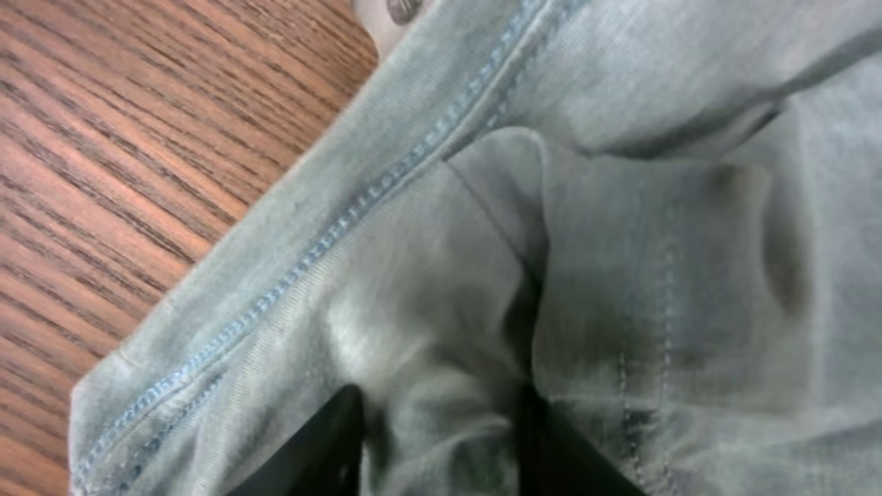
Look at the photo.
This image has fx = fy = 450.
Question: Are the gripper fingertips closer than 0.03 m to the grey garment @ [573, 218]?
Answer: no

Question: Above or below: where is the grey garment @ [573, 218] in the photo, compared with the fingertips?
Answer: above

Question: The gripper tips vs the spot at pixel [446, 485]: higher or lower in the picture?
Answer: higher

